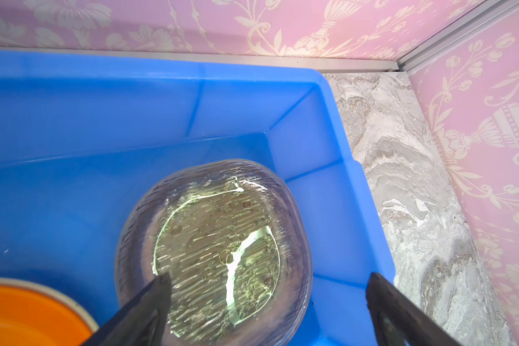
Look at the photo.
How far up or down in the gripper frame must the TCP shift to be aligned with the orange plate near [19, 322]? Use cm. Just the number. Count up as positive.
-3.9
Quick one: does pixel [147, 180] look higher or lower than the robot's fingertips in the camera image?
higher
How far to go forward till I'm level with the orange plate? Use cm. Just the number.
0.6
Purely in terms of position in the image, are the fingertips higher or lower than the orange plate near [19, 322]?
higher
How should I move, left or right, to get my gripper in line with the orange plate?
left
